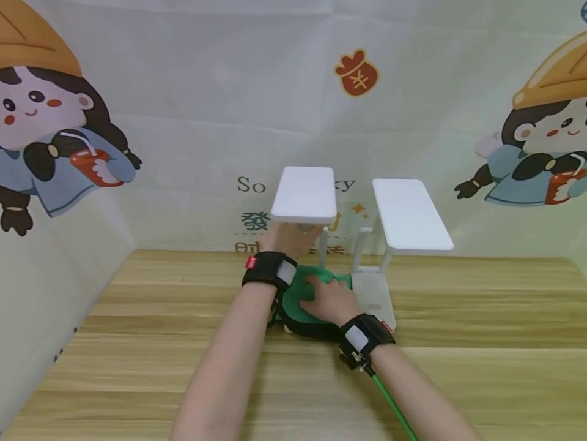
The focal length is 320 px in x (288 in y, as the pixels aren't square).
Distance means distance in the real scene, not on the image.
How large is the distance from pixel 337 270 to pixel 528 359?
37.0 centimetres

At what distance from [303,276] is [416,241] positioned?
0.300 meters

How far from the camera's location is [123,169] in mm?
591

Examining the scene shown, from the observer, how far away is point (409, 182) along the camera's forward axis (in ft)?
1.399

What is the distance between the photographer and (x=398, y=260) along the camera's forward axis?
672mm

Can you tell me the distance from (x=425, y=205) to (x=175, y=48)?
0.408m

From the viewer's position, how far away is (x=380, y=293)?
595mm

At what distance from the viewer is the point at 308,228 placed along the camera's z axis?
1.760 feet

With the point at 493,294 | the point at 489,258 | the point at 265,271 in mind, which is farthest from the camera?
the point at 489,258

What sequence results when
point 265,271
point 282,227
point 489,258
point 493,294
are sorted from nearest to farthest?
point 265,271 < point 282,227 < point 493,294 < point 489,258

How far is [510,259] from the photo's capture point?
677 mm

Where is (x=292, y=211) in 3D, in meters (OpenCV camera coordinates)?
(-0.001, -0.011, 0.350)

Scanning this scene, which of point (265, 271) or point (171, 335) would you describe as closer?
point (265, 271)

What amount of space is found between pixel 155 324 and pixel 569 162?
792mm

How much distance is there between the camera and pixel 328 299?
0.506 m

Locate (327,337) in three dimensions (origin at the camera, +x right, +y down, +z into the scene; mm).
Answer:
(58, 220, 533)

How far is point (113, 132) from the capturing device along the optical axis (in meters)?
0.540

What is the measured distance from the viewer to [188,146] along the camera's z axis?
54.1 centimetres

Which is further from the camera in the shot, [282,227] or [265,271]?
[282,227]

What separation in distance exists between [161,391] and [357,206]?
465 mm

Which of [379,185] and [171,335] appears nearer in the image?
[379,185]

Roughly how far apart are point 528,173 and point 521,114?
0.137 meters

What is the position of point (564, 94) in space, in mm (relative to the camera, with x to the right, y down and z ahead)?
(390, -202, 430)
